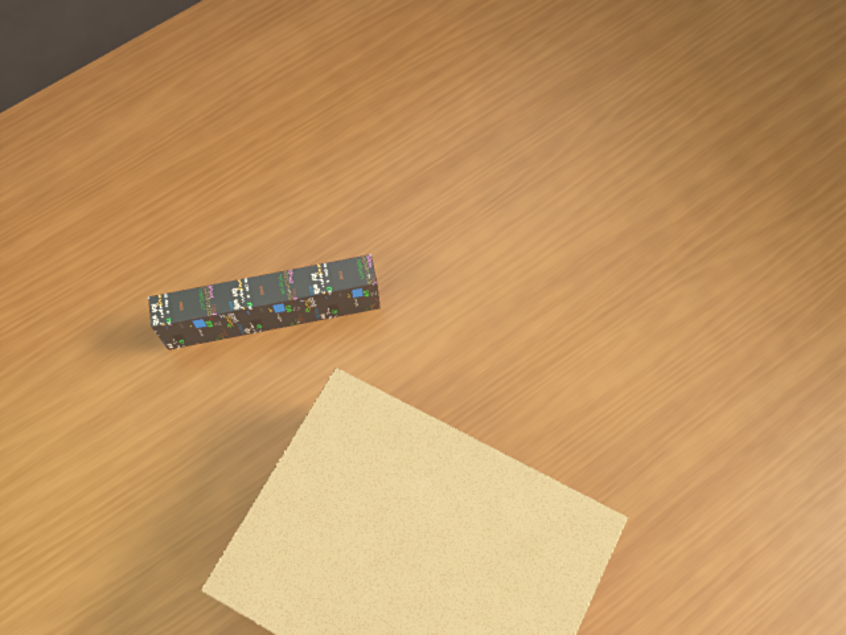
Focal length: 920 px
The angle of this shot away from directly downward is 23°.
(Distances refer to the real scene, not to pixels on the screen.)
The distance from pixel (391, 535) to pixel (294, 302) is 21.1 cm.
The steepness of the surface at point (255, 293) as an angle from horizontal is 0°.
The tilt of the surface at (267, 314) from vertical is 0°.
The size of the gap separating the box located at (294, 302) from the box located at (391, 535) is 7.7 cm.
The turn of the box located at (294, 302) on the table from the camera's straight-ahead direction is 79°.
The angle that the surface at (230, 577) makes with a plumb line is 90°.
